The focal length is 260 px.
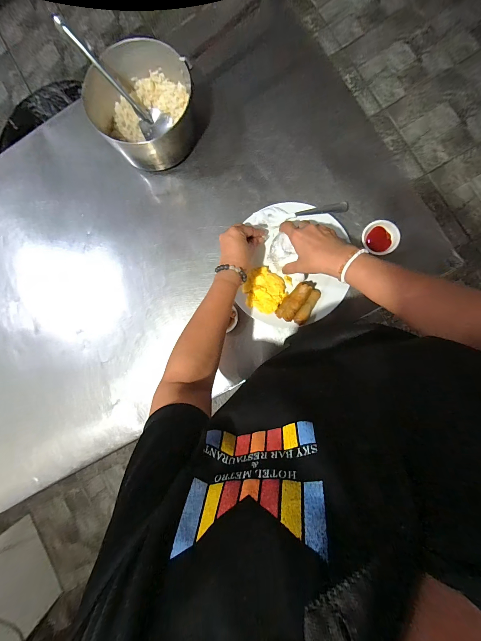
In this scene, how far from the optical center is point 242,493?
174mm

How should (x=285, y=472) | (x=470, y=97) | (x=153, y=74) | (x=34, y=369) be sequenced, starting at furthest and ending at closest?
(x=470, y=97) > (x=34, y=369) > (x=153, y=74) > (x=285, y=472)

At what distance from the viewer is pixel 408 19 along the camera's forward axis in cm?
134.5

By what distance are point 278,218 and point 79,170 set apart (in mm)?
510

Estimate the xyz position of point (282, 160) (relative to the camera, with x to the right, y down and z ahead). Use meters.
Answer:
(0.093, -0.356, 0.576)

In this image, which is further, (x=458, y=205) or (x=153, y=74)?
(x=458, y=205)

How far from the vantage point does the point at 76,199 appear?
0.640 m

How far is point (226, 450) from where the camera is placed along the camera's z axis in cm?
21.3

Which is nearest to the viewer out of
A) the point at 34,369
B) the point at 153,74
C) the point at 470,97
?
the point at 153,74

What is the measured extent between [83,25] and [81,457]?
239.5cm

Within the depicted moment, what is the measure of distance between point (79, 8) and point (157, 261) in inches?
82.56

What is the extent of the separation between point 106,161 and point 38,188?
18.4 cm

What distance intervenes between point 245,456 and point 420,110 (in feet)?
5.998

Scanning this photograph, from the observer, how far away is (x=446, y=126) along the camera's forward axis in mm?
1305

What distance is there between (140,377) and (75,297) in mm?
263

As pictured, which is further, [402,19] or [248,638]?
[402,19]

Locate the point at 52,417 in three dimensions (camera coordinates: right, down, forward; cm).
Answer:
(-45.4, 23.4, 62.5)

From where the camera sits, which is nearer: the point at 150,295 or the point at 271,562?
the point at 271,562

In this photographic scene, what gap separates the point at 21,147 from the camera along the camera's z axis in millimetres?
648

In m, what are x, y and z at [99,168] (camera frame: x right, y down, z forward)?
(-0.348, -0.374, 0.636)

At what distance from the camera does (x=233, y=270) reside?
0.457 meters

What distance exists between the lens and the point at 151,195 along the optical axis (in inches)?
24.41

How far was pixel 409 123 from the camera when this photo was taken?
1.311m
